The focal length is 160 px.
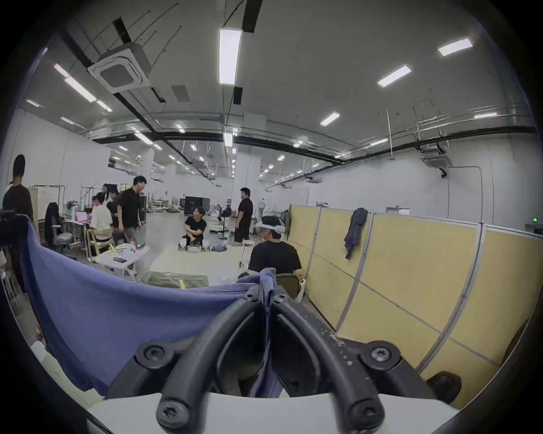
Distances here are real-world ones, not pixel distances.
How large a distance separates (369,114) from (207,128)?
20.753 ft

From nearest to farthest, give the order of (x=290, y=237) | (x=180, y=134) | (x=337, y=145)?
(x=290, y=237) → (x=180, y=134) → (x=337, y=145)

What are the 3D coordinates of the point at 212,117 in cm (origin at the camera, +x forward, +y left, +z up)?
(513.5, 227.2, 384.2)

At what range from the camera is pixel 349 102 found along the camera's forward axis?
4.035 m

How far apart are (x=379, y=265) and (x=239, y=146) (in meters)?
6.550

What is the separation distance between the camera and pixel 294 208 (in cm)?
299.1

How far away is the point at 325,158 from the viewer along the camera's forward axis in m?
6.628

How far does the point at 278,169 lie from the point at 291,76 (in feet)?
16.187

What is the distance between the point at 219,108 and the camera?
17.632 feet

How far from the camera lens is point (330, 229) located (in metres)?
1.892

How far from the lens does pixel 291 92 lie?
4.272 m

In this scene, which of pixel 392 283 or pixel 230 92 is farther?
pixel 230 92

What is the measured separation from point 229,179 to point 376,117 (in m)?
7.035

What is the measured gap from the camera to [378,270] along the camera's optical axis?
3.680 ft

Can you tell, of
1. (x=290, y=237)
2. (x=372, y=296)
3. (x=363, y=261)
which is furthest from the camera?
(x=290, y=237)

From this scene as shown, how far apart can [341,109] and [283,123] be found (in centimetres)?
276.4

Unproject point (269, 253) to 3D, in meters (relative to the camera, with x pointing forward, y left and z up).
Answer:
(1.421, 0.020, -0.322)

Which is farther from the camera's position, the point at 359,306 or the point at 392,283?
the point at 359,306

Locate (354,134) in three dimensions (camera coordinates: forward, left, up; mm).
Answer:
(6074, -3769, 3802)

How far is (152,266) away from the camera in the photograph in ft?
5.009

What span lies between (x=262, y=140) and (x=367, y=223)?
5509mm

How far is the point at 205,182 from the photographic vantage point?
25.412ft

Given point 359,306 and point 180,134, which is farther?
point 180,134
